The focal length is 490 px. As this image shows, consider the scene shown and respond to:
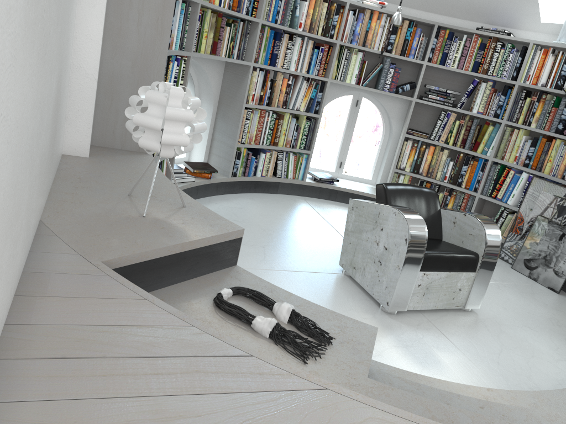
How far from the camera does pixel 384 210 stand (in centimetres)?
323

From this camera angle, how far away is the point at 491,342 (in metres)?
3.11

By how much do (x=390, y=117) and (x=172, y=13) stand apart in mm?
3377

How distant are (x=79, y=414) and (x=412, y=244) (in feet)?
7.81

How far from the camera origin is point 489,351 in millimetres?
2992

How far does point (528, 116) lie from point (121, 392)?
471 cm

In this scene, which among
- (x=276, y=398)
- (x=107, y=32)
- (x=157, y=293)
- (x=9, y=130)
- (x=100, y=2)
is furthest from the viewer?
(x=107, y=32)

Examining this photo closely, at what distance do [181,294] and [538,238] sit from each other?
12.4ft

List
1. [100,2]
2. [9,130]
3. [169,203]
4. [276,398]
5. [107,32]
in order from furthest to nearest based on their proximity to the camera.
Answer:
[107,32] > [100,2] > [169,203] > [276,398] > [9,130]

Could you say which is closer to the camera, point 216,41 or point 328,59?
point 216,41

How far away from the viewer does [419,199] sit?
3628 millimetres

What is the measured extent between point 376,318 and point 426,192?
1128mm

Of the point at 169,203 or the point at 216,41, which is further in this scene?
the point at 216,41

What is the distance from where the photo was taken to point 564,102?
4468mm

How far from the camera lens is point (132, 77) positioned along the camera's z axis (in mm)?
2755

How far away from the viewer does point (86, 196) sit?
2.04 meters

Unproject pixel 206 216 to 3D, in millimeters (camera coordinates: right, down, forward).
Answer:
(-330, 84, 2129)

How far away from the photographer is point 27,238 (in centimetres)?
143

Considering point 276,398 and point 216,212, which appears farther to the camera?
point 216,212

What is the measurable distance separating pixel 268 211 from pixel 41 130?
3233 mm

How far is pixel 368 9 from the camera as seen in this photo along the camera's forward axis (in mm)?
4972

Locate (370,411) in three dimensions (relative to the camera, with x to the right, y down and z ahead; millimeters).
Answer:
(205, 502, 1147)

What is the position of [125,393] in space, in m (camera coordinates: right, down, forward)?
(-0.33, 0.41, 1.03)
